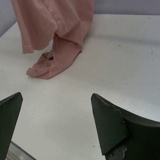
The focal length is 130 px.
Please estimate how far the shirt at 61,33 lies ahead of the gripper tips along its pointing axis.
The shirt at 61,33: 293 mm.
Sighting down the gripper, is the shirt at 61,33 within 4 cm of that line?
nope
